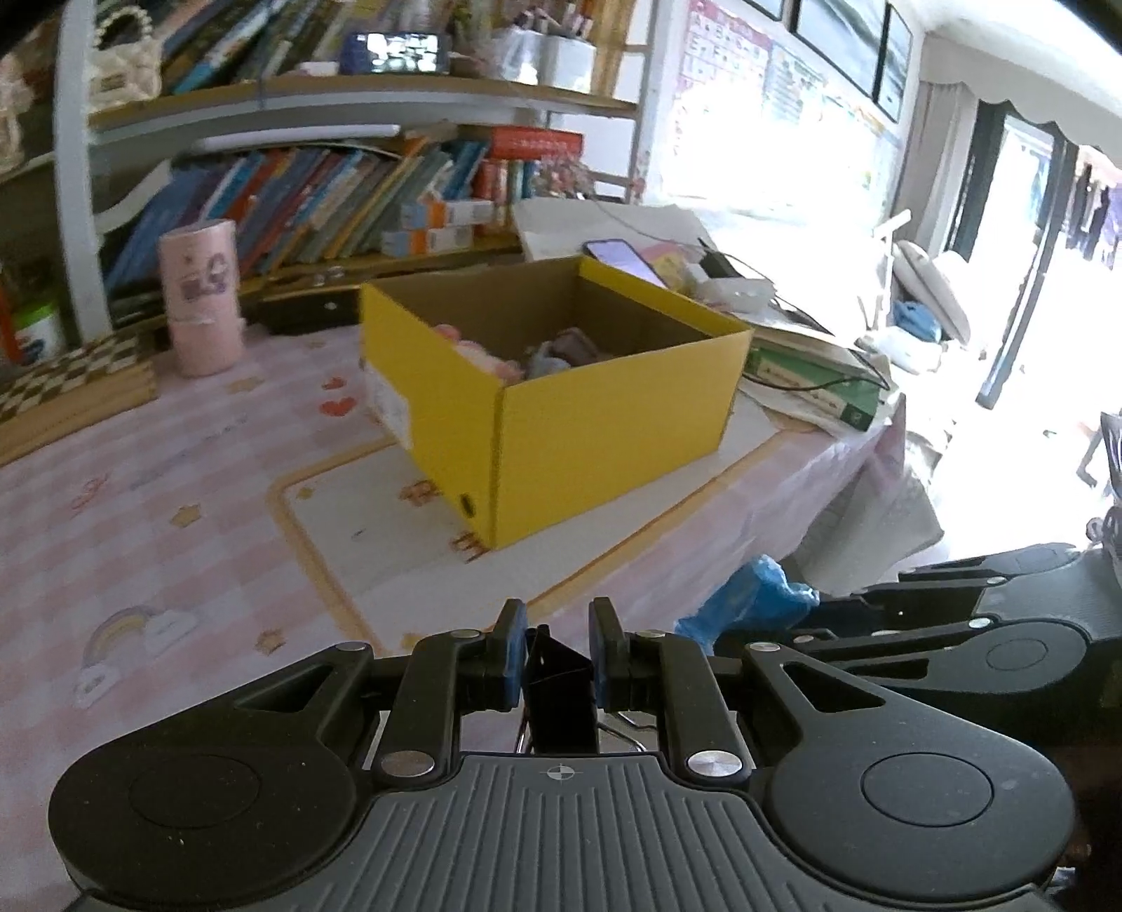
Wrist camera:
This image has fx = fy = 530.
[request] For a close-range photo scan at the same distance, which of the yellow cardboard box at (524, 457) or the pink cylindrical holder at (196, 255) would take fewer shots to cover completely?
A: the pink cylindrical holder B: the yellow cardboard box
[reply] A
[request] Which would less easily pass through a narrow gap, the pink cylindrical holder at (196, 255) or the yellow cardboard box at (524, 457)?
A: the yellow cardboard box B: the pink cylindrical holder
[reply] A
[request] Say someone nudges the pink cylindrical holder at (196, 255) straight toward the middle of the picture. Would it slide left or right?
A: right B: left
[reply] A
[request] If the photo were rotated a quarter turn clockwise, would the pink cylindrical holder at (196, 255) end up nearer the bottom or top?
A: top B: bottom
[reply] A
